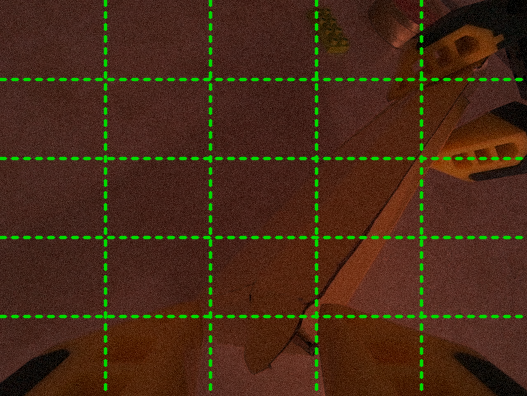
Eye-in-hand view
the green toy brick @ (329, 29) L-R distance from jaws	right: 0.084 metres
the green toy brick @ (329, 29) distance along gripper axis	0.376 metres
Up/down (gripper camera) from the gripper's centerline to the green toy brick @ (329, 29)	up
